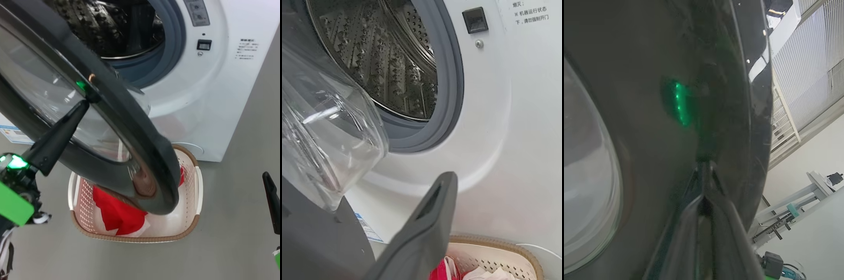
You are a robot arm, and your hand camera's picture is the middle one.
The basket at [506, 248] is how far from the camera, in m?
The z-distance from the camera to the basket at [506, 248] is 0.439 metres.
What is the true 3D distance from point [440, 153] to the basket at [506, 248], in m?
The 3D distance between point [440, 153] and the basket at [506, 248] comes to 0.182 metres.
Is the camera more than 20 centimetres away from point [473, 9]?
Yes
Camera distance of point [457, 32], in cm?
Point [457, 32] appears at a camera distance of 30.6 centimetres.
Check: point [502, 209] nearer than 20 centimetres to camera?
No
